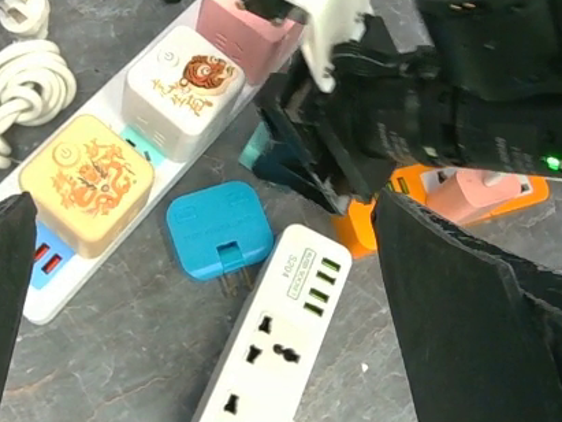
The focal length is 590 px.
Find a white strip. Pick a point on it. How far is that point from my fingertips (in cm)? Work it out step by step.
Where the fingertips would meet: at (206, 208), depth ≈ 14.9 cm
White strip: at (268, 365), depth ≈ 35.0 cm
Ahead = object depth − fingertip depth = 35.0 − 14.9 = 20.1 cm
Right of the fingertips ≈ 3.4 cm
Down from the fingertips ≈ 11.7 cm
Total distance = √(ahead² + right² + down²) = √(20.1² + 3.4² + 11.7²) = 23.5 cm
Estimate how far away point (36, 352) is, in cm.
36.0
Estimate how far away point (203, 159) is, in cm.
42.8
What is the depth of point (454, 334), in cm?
10.1
